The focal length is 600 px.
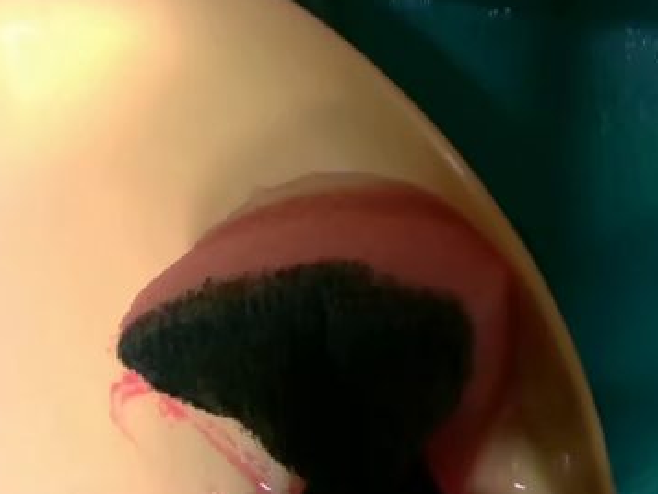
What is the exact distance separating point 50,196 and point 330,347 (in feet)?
0.198

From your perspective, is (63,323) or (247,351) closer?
(247,351)

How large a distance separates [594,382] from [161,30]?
0.086 meters

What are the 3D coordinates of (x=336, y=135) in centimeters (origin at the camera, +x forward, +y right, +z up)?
(9.0, 0.1, 1.7)

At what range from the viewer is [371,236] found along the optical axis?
86mm

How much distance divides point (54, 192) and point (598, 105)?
0.089m

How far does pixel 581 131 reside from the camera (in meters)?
0.082

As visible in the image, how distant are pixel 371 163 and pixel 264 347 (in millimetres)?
31

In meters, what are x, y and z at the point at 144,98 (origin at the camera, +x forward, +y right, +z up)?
(0.097, -0.029, 0.023)

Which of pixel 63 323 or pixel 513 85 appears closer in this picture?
pixel 513 85

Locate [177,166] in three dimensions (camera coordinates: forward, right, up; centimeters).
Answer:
(9.9, -2.4, 1.3)

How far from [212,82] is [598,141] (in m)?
0.057

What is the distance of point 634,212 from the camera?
0.083 metres

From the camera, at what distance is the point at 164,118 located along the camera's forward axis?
3.83 inches

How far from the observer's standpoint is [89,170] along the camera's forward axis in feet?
0.341

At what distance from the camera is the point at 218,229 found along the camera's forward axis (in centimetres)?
9.8

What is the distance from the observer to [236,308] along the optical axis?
0.084m

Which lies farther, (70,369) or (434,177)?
(70,369)

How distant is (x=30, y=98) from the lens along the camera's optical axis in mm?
103

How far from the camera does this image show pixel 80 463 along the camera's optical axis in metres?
0.123

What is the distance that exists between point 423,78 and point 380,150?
1.2 centimetres
